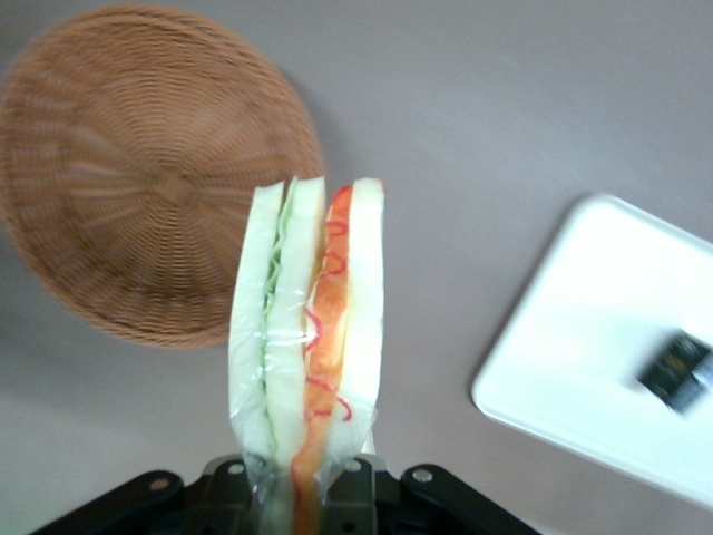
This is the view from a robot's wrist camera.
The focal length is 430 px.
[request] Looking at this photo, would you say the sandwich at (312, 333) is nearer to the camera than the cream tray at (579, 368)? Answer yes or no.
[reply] Yes.
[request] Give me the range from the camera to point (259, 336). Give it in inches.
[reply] Along the camera's viewing axis, point (259, 336) is 4.9 in out.
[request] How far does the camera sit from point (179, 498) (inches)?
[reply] The z-distance from the camera to point (179, 498) is 4.1 in.
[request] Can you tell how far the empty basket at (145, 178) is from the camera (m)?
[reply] The empty basket at (145, 178) is at a depth of 0.412 m.
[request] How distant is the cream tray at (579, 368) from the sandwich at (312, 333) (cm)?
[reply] The segment joining the sandwich at (312, 333) and the cream tray at (579, 368) has a length of 45.1 cm.
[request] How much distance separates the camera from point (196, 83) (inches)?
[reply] In this image, the depth of point (196, 83) is roughly 15.3 in.
